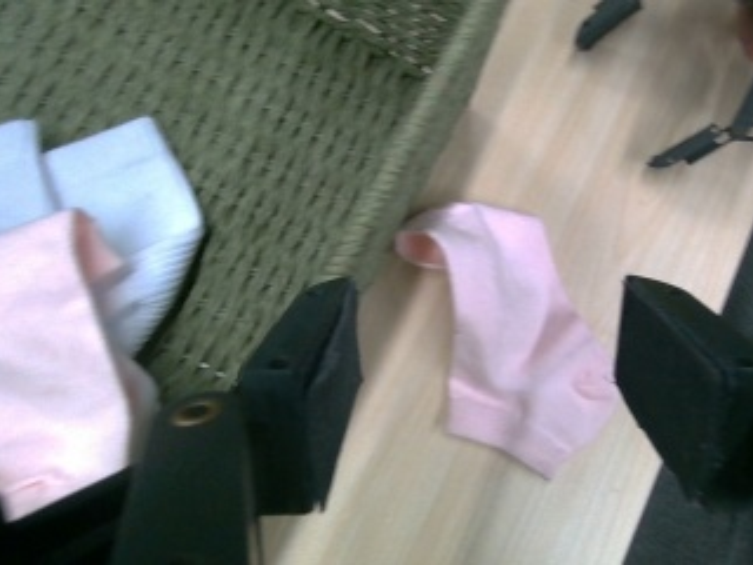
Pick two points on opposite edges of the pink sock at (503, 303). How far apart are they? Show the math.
Physical size ≈ 15.0 cm
Opposite edges: (476, 204), (552, 476)
Apparent size = sqrt((552 - 476)^2 + (476 - 204)^2) = 282 px
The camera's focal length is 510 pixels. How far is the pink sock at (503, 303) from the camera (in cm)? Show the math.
Distance = focal length * physical size / apparent size = 510 * 15.0 / 282 = 27.1 cm
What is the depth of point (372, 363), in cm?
25.9
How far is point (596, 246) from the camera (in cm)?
29.2
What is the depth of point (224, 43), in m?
0.262
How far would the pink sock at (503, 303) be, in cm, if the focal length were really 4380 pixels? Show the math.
Distance = focal length * physical size / apparent size = 4380 * 15.0 / 282 = 233.0 cm
